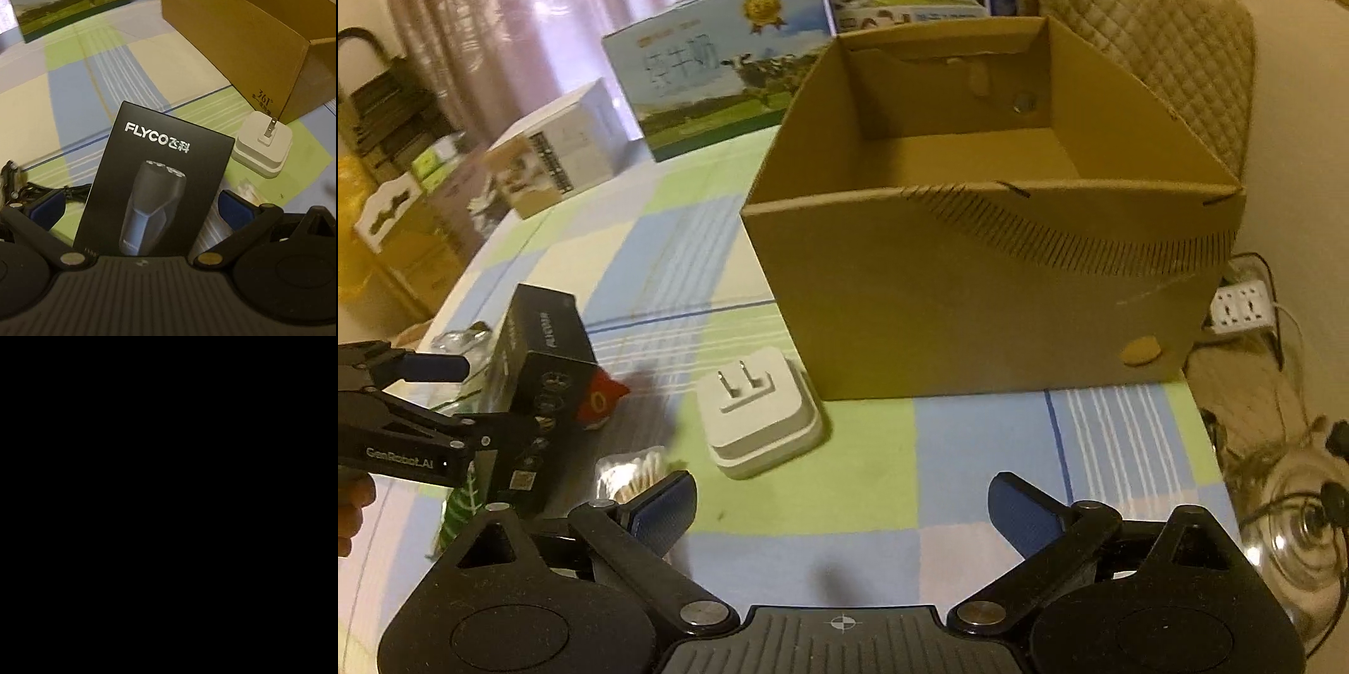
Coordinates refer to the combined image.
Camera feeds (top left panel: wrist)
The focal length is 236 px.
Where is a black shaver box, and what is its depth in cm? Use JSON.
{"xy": [158, 183], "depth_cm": 14.3}
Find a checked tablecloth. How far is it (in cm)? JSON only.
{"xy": [60, 98], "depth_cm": 32.7}
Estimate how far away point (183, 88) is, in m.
0.322
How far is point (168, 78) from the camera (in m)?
0.336
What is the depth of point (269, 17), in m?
0.195
